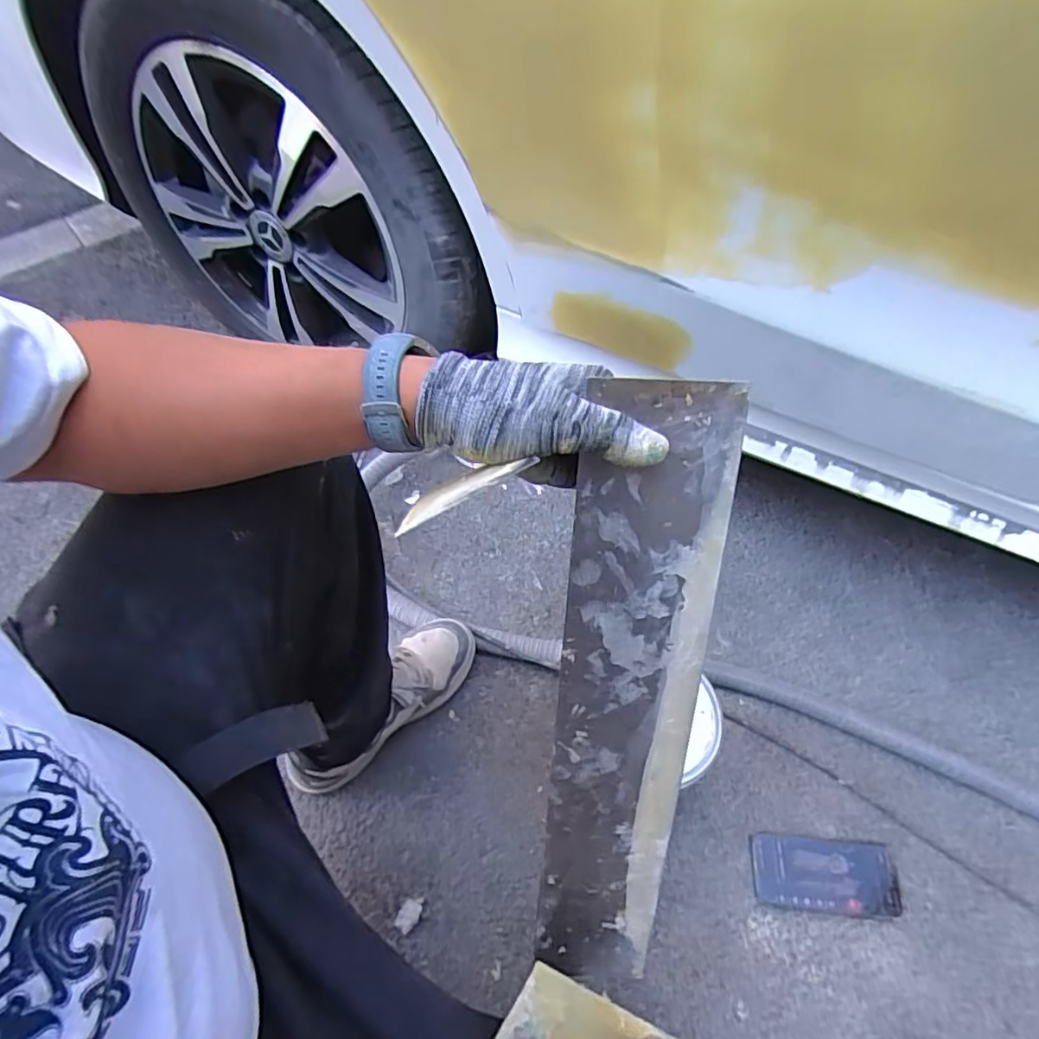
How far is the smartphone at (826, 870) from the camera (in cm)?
69.8
